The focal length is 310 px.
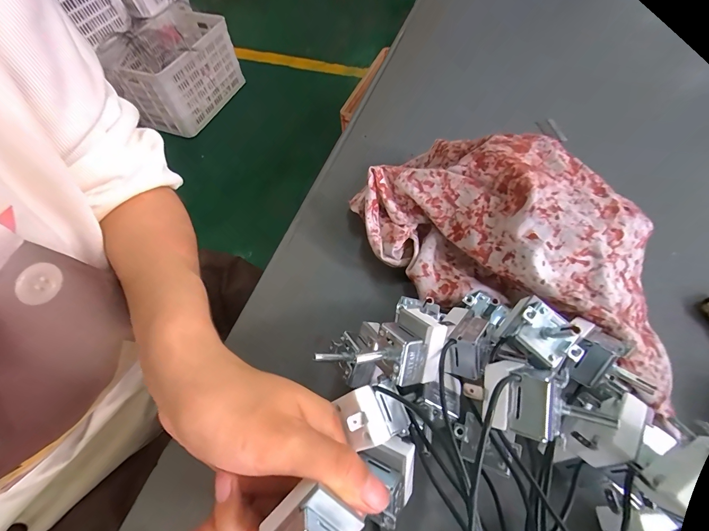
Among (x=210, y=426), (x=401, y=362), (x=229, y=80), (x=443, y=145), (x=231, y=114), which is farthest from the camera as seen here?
(x=231, y=114)

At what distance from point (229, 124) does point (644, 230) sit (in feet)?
7.451

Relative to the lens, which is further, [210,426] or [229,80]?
[229,80]

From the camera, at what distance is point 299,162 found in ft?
6.660

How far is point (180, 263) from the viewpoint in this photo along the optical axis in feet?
0.682

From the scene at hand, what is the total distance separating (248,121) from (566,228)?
2.186 meters

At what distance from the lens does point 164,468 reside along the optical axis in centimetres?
20.3

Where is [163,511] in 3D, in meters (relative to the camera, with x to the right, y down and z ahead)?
(-0.121, 0.156, 0.194)

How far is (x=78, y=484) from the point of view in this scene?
0.284m

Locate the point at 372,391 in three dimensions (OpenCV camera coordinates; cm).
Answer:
(1.0, 6.7, 16.5)

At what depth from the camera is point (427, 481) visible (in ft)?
0.631

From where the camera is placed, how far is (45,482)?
0.267 meters

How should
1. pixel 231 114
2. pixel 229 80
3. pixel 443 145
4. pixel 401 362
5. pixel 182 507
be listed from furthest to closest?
1. pixel 231 114
2. pixel 229 80
3. pixel 443 145
4. pixel 182 507
5. pixel 401 362

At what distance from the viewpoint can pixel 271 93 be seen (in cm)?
193.1

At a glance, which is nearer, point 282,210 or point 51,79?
point 51,79

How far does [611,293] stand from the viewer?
21.0cm

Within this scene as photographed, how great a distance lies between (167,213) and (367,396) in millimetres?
219

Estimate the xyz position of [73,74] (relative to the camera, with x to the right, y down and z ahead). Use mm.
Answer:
(-172, -116, 188)

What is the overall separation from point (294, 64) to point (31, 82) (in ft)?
6.483

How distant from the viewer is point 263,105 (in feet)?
6.426

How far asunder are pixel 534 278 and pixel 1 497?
0.449 m

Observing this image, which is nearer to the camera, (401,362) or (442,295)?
(401,362)

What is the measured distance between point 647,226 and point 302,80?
2.030 meters
